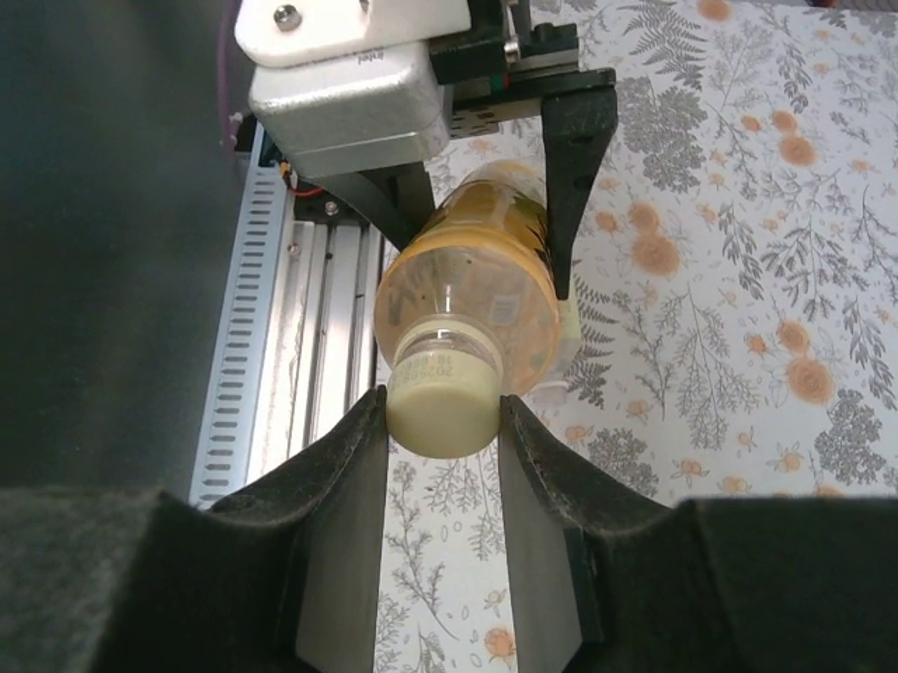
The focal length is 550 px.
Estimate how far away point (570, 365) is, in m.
0.466
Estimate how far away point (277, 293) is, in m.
0.479
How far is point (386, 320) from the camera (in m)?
0.181
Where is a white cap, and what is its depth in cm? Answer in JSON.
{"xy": [444, 391], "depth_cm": 13.6}
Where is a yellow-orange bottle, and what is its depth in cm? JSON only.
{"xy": [466, 309], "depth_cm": 17.5}
